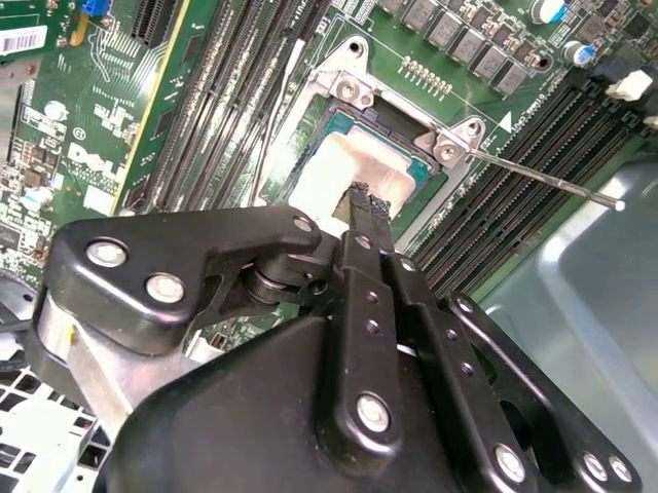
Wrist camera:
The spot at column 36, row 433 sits 22.6 cm from the camera.
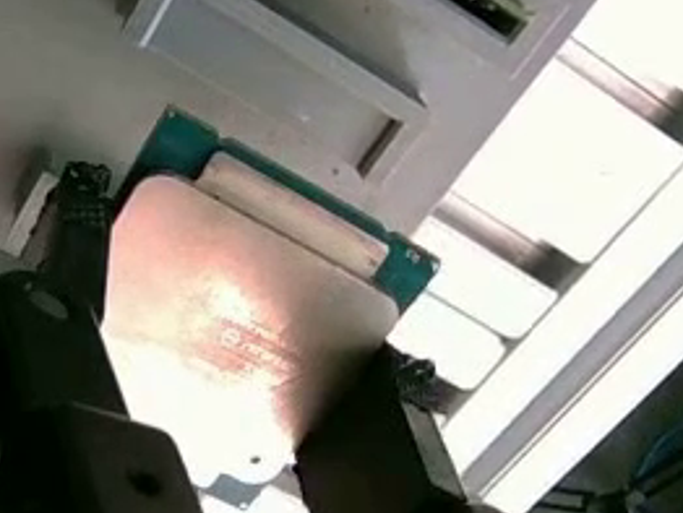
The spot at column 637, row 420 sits 134.4 cm from the camera.
